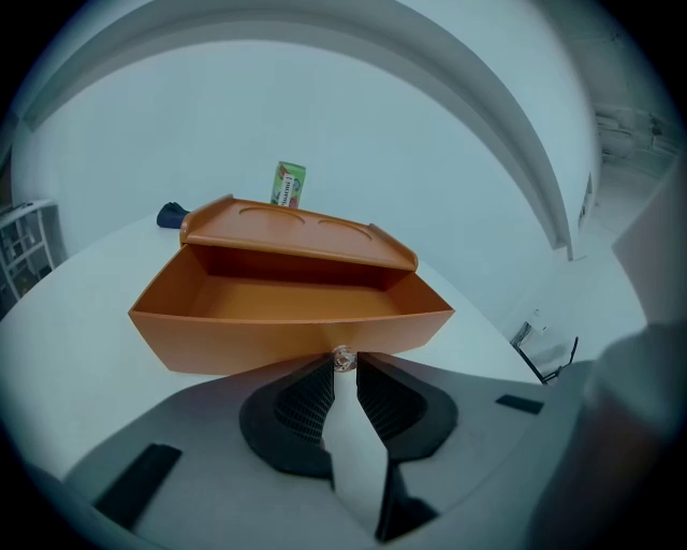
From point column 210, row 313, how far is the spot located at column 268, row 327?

~8.6 centimeters.

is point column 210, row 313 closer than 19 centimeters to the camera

Yep.

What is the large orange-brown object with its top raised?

An open box

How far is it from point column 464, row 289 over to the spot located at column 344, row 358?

~102.0 centimeters.

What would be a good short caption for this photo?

A gripper's fisheye view of an open, empty orange container on a white table.

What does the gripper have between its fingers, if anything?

A white object with a small round tip

